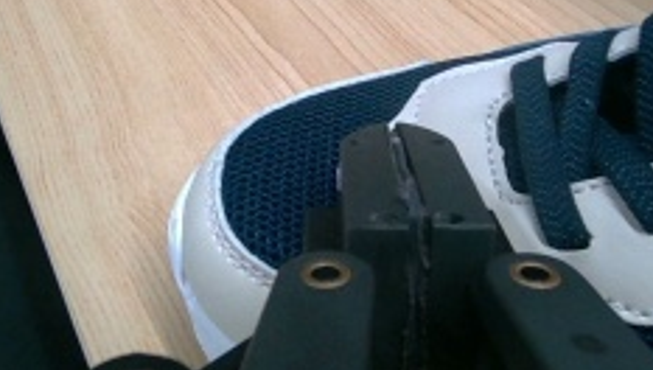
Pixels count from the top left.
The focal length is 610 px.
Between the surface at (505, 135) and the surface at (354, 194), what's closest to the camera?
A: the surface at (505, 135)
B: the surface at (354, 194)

B: the surface at (354, 194)

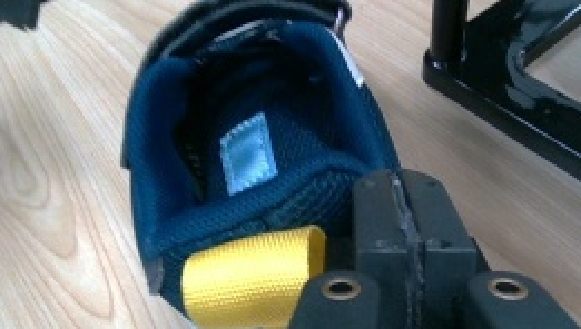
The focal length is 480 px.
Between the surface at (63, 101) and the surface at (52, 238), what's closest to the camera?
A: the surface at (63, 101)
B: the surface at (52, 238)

B: the surface at (52, 238)

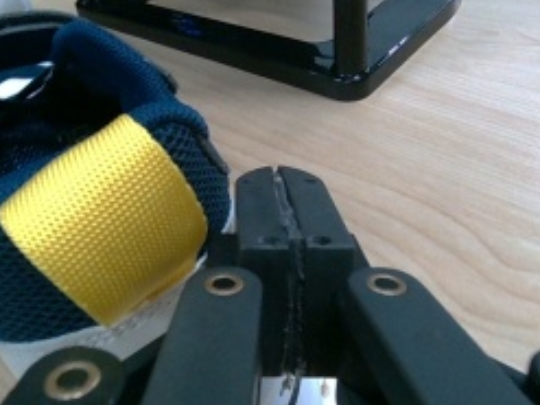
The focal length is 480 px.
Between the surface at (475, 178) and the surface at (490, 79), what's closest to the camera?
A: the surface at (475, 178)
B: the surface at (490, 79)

A: the surface at (475, 178)

